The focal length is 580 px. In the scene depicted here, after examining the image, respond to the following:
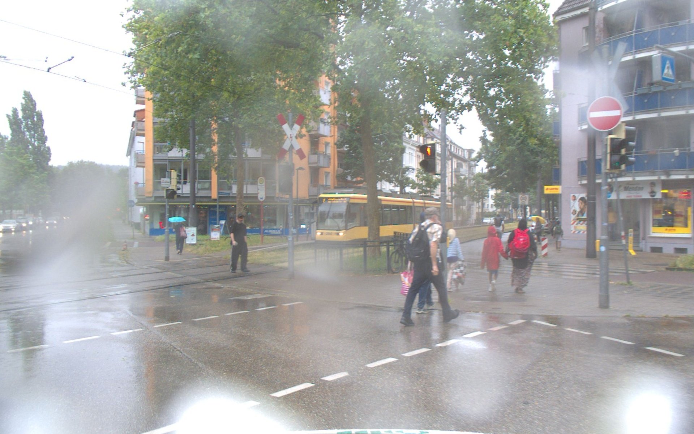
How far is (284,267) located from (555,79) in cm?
1221

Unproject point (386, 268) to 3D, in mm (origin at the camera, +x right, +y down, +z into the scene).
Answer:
(1020, 1586, 17809)

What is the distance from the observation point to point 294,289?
13.8 m

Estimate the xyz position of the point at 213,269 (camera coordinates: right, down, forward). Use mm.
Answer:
(-4715, 1826, 19822)

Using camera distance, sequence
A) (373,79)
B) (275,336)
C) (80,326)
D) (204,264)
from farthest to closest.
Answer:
(80,326), (204,264), (373,79), (275,336)

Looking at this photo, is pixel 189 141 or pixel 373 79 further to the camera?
pixel 189 141

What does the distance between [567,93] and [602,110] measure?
68 cm

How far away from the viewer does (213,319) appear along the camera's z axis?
385 inches

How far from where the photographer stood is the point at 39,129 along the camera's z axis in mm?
31445

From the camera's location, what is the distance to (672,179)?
89.6 ft

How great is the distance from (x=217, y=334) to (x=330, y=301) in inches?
144

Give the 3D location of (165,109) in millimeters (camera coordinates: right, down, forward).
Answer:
(-10987, -5828, 34280)

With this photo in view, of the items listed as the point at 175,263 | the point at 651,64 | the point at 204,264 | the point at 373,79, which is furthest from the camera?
the point at 175,263

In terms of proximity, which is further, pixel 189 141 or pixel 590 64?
pixel 189 141

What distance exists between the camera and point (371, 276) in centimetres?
1717

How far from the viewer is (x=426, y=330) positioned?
842cm

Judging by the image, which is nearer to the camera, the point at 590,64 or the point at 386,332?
the point at 386,332

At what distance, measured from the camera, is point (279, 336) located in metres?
8.15

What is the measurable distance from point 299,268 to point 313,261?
12.3ft

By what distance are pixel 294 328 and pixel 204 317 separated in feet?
6.99

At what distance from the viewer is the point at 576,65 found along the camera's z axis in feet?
34.8

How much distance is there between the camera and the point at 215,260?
24.6 meters

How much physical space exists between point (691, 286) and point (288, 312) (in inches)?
364
